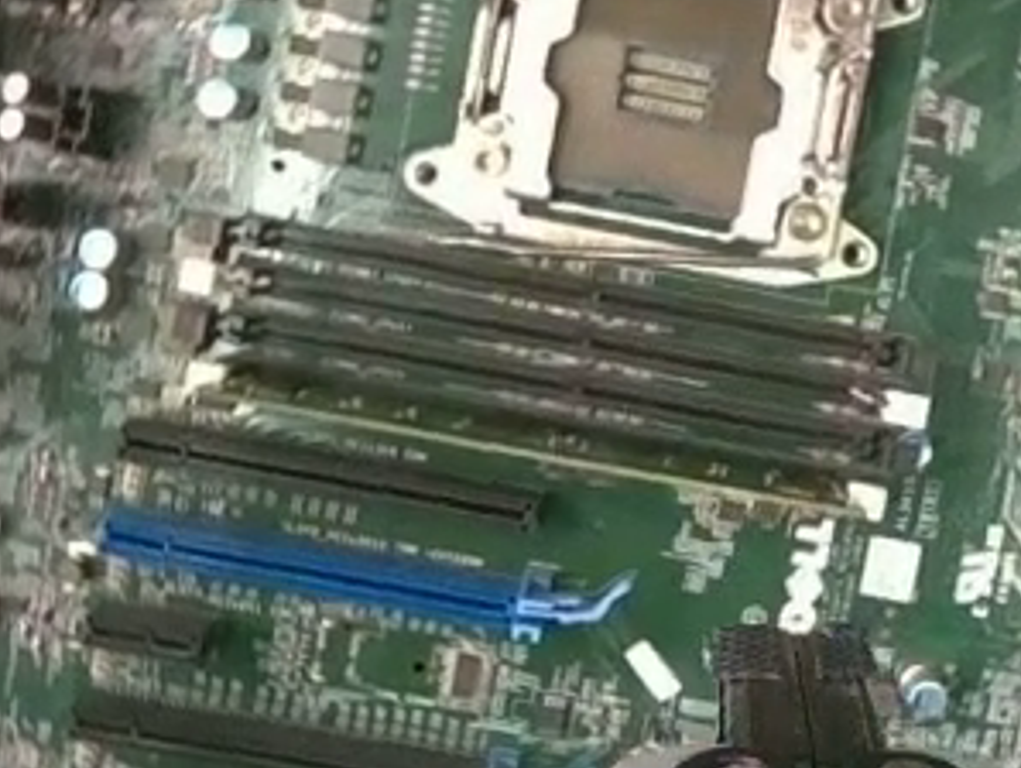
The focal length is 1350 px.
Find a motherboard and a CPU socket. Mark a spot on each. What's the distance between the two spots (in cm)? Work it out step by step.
Motherboard: pixel (563, 197), depth ~ 28.9 cm
CPU socket: pixel (669, 60), depth ~ 29.1 cm
Gap across the image ~ 3.7 cm
Depth gap = 29.1 - 28.9 = 0.2 cm
Distance = sqrt(gap across the image**2 + depth gap**2) = sqrt(3.7**2 + 0.2**2) = 3.7 cm
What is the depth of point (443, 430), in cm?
29.2
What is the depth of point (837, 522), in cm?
29.7
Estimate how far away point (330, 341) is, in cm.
28.9
